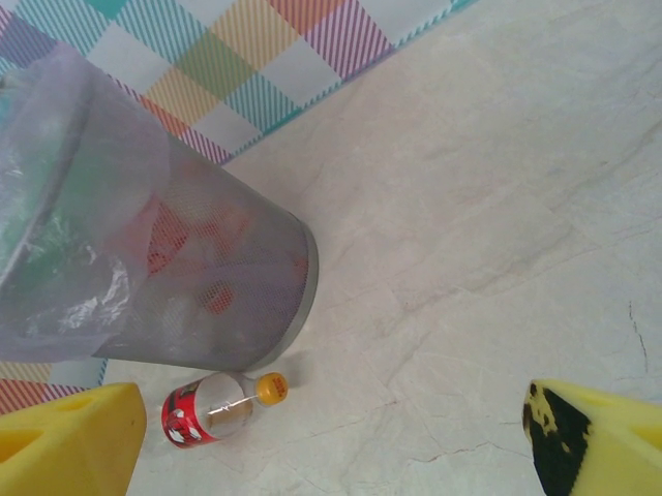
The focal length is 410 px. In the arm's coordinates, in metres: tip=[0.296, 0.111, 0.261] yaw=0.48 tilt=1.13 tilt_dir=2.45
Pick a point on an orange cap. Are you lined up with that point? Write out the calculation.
Orange cap: at (272, 388)
Going straight down, the gripper lands at: (576, 453)
Gap right in the picture ≈ -0.241 m
Gap up in the picture ≈ 0.066 m
Picture right, in the arm's axes = (cos(yaw), sin(yaw)) = (cos(0.48), sin(0.48)) = (0.887, 0.462)
Picture up, in the arm's axes = (-sin(yaw), cos(yaw)) = (-0.462, 0.887)
Move = gap right * picture right + gap up * picture up = -0.241 * (0.887, 0.462) + 0.066 * (-0.462, 0.887) = (-0.244, -0.053) m
New position = tip + move = (0.296, 0.111) + (-0.244, -0.053) = (0.052, 0.058) m
Length of the move = sqrt((-0.244)^2 + (-0.053)^2) = 0.250 m
Lined up (within 0.02 m)? 0.250 >= 0.02, so no
